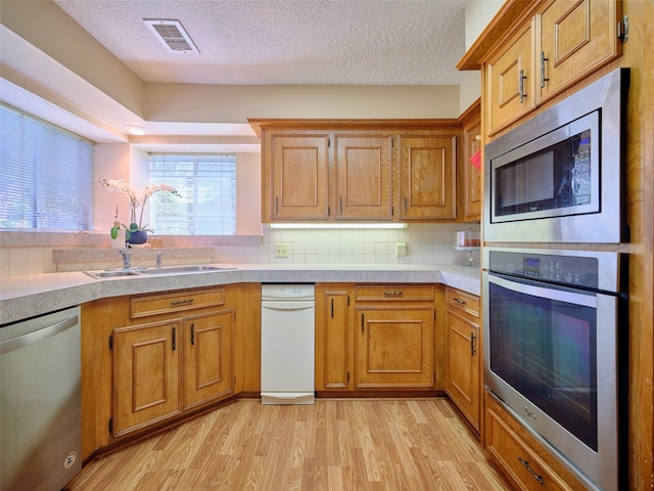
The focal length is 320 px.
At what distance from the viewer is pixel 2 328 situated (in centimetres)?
114

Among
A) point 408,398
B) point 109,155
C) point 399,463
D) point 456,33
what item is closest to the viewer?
point 399,463

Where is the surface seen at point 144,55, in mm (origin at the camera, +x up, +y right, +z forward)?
(1286, -1237, 2156)

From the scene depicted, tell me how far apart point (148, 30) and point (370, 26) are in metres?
1.33

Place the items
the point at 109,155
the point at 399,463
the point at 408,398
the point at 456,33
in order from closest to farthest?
the point at 399,463 → the point at 456,33 → the point at 408,398 → the point at 109,155

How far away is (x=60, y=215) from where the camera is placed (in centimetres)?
240

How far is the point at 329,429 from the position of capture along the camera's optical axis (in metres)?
1.92

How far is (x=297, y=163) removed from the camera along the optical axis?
256 centimetres

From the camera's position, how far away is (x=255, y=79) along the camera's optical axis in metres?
2.49

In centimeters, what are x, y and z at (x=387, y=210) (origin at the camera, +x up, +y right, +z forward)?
(28, 49, 257)

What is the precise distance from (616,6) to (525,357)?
1.18 meters

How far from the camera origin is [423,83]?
2.56 meters

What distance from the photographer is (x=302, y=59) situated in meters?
2.24

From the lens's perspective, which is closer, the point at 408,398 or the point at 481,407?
the point at 481,407

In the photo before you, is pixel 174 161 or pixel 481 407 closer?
pixel 481 407

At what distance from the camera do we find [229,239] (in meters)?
2.87

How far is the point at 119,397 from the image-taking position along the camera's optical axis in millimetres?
1703

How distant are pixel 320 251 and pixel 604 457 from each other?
2236mm

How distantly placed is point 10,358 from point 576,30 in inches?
88.2

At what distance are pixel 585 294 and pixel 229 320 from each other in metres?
1.94

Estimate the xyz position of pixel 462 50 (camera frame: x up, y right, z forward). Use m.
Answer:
(1.29, 0.90, 2.11)

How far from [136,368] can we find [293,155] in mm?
1795

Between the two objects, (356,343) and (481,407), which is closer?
(481,407)
